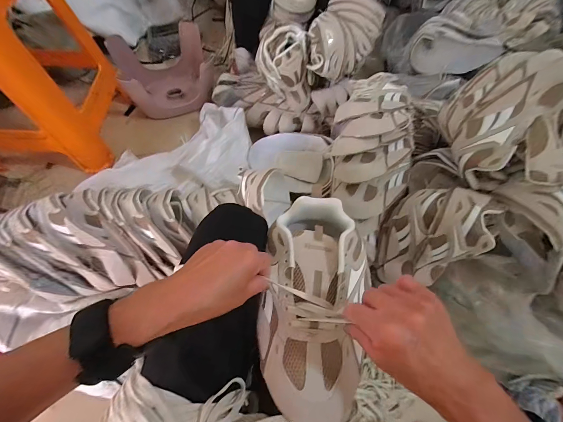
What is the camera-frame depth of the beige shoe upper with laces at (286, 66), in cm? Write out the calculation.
Edge pixels: (288, 23), (294, 110)
True size across the line of sight: about 24.7 cm
Size in pixels = sqrt((294 - 288)^2 + (110 - 23)^2) = 87 px
Focal length: about 260 px
Distance from the camera = focal length * true size / size in pixels = 260 * 24.7 / 87 = 73.8 cm
